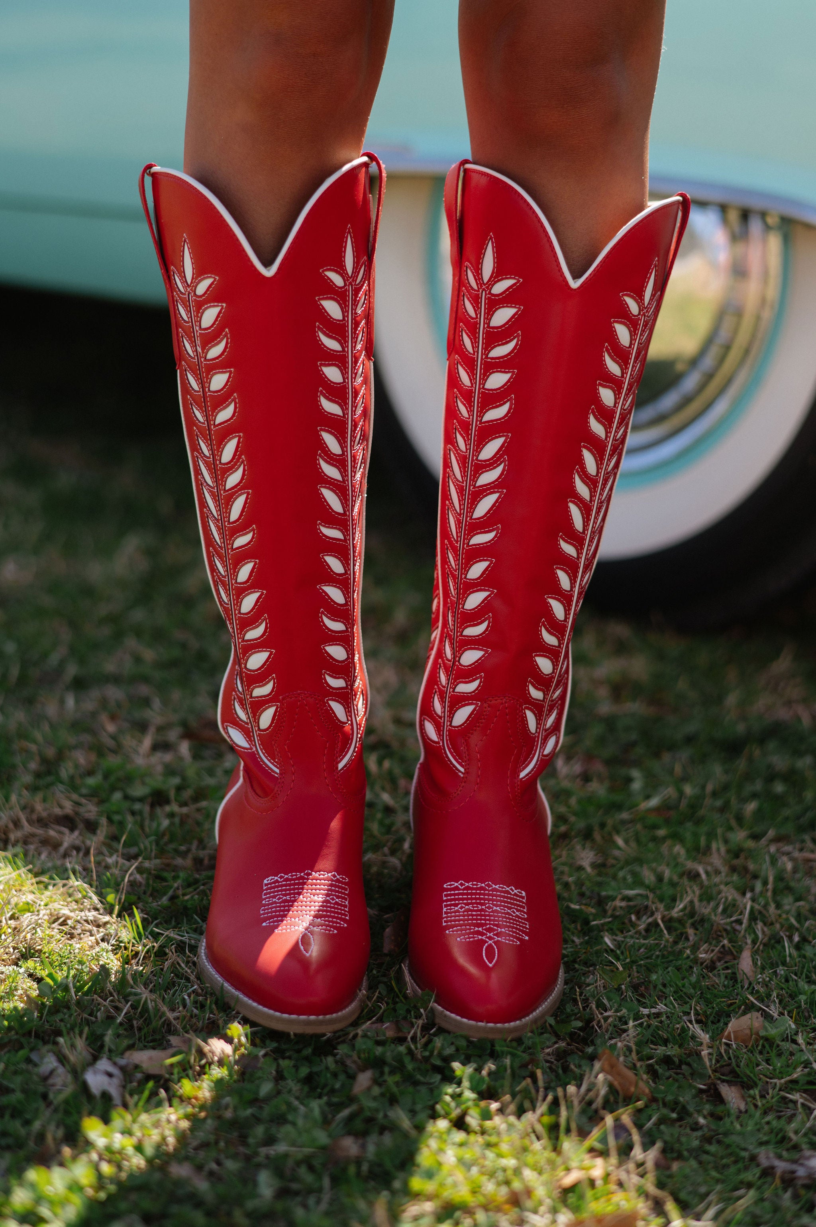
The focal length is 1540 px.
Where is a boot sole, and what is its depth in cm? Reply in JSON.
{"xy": [273, 1015], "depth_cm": 76.3}
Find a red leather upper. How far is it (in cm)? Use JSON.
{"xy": [514, 568], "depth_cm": 80.8}
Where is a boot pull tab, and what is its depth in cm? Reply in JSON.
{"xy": [373, 253], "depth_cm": 78.8}
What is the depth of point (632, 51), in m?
0.75
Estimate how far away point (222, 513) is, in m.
0.80
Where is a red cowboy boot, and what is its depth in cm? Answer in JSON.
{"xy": [283, 579], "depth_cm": 80.3}
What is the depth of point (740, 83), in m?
1.04
